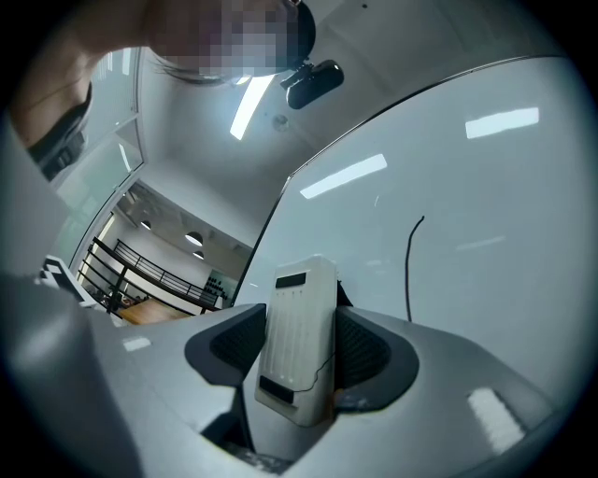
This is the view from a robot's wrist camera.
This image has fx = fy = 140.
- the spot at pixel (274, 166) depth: 1.89m
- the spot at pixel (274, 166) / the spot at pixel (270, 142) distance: 0.35m
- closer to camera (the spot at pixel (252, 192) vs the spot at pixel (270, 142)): The spot at pixel (270, 142)
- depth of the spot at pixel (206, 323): 0.06m
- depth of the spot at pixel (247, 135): 1.57m
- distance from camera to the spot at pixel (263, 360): 0.08m
